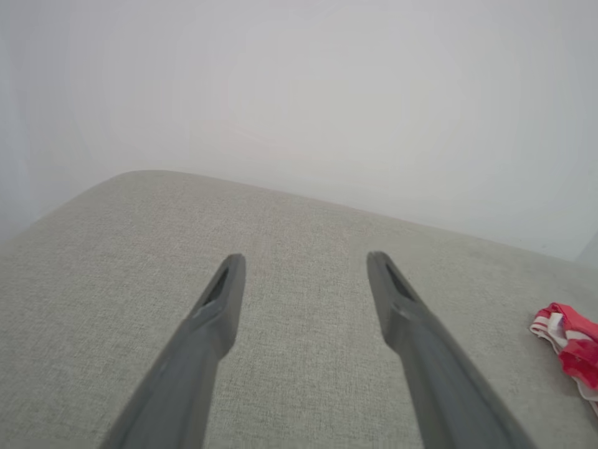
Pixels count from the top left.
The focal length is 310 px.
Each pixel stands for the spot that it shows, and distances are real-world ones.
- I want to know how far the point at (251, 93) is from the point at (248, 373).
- 490 mm
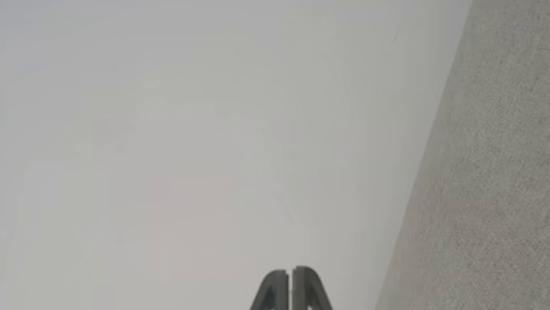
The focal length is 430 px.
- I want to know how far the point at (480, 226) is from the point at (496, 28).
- 136 mm
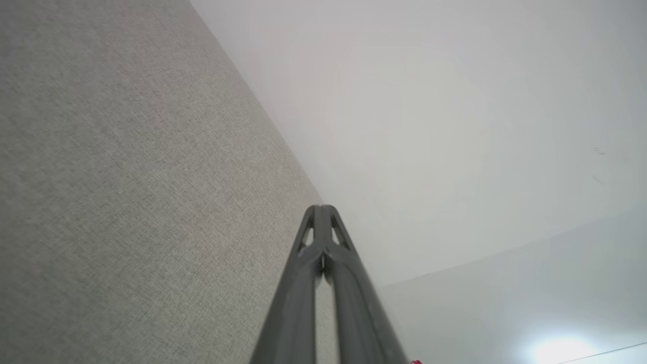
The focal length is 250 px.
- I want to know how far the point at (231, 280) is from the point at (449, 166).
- 552 mm
